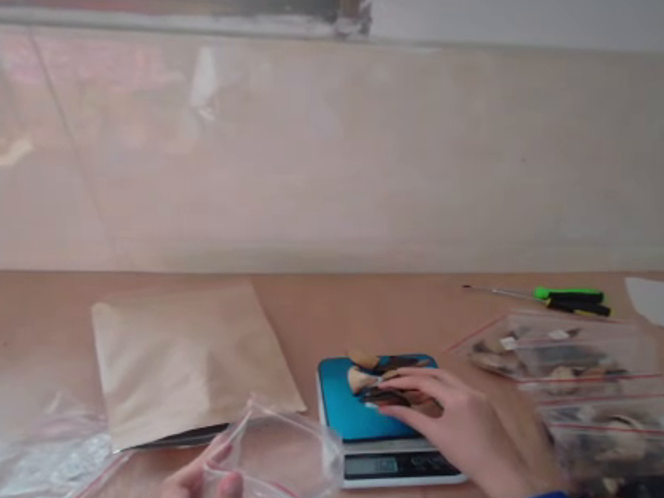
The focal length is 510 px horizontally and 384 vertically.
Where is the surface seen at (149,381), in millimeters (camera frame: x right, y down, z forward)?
(-175, 169, 471)

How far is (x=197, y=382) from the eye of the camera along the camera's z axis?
471mm

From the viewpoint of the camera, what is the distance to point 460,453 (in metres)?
0.342

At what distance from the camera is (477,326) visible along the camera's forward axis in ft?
2.066

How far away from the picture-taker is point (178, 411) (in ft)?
1.442

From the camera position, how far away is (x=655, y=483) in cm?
38.5

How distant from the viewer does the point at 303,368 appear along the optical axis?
21.75 inches

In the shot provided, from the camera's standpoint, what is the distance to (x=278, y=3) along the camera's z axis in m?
0.529

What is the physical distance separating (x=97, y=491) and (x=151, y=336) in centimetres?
19.5

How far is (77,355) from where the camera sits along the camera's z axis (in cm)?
56.0

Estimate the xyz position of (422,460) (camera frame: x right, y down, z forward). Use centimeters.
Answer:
(8.1, 25.3, 42.4)

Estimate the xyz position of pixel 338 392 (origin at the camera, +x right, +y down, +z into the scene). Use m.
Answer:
(0.006, 0.187, 0.474)

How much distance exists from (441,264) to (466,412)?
1.319 feet

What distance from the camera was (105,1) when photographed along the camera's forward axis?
51.4 cm
